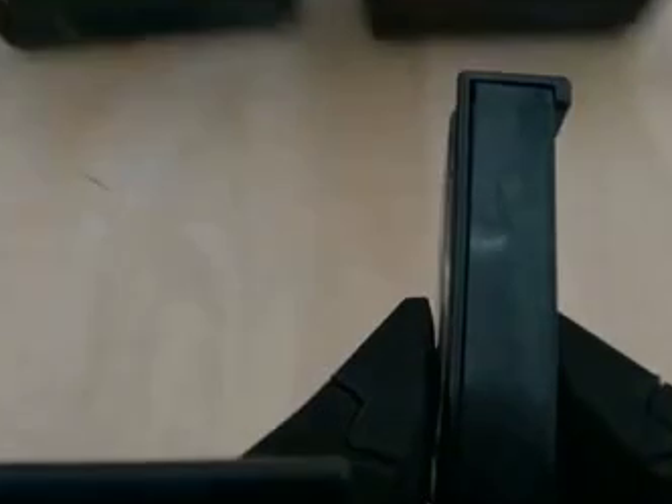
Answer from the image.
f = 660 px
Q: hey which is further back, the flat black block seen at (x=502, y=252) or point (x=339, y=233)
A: Point (x=339, y=233)
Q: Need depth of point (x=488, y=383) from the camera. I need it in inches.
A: 2.9 inches
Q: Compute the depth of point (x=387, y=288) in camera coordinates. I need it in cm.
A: 22.0 centimetres
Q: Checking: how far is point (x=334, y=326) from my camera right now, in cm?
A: 21.3 centimetres
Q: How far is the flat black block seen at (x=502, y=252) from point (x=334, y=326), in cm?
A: 14.0 centimetres
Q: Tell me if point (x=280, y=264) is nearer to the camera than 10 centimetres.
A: No
